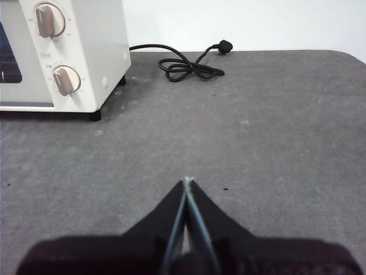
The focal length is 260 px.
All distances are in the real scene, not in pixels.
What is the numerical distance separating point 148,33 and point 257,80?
1.114 ft

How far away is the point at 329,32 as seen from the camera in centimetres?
68.0

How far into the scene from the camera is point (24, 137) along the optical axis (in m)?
0.373

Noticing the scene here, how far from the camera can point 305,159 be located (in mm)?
330

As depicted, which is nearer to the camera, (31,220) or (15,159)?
(31,220)

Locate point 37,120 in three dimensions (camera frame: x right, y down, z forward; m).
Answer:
(-0.238, -0.025, 0.411)

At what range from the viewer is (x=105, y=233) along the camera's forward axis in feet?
0.795

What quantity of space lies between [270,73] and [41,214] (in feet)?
1.666

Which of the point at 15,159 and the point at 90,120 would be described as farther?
the point at 90,120

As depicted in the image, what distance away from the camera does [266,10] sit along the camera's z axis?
2.164 feet

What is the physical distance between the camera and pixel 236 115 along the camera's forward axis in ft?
1.383

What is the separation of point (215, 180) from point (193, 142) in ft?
0.260

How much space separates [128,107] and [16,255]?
274 millimetres

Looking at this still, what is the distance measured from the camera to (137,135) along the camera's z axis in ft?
1.235

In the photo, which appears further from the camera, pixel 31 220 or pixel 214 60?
pixel 214 60

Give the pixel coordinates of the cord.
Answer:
[191,68]

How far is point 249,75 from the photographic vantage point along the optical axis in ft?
1.868

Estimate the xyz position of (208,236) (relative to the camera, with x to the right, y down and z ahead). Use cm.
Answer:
(0.6, 3.0, 7.8)
